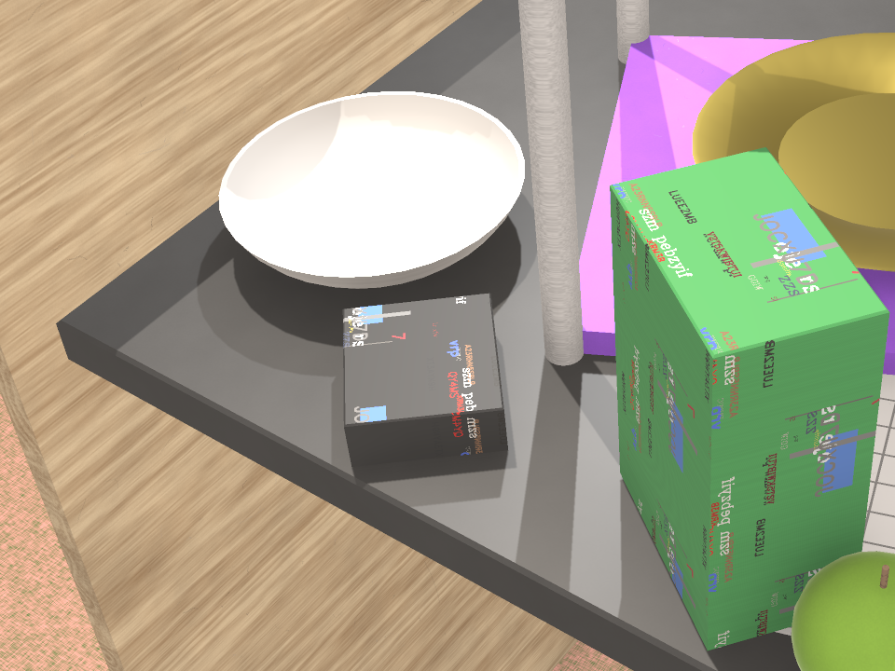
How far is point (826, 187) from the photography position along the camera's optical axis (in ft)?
2.643

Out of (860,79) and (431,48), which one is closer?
(860,79)

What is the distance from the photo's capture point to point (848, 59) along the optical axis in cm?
87.5

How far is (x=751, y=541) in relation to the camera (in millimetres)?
589

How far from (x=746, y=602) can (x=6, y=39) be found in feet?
1.456

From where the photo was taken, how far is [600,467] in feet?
2.314

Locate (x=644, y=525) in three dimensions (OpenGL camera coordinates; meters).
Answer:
(0.083, -0.080, -0.678)

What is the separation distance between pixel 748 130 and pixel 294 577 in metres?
0.509

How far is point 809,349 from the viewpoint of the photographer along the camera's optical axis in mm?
531

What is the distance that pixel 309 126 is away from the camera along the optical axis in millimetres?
874

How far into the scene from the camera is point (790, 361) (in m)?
0.532

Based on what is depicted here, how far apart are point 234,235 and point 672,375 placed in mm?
296

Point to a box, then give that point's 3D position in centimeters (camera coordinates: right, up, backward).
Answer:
[742, 386], at (9.8, -1.7, -53.4)

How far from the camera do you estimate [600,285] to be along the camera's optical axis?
77.3 centimetres

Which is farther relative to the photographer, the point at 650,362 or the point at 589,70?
the point at 589,70

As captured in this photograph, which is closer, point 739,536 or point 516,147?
point 739,536

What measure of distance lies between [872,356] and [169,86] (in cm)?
47.4

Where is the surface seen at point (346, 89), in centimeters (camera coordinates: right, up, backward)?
(-6.3, 15.4, -100.9)
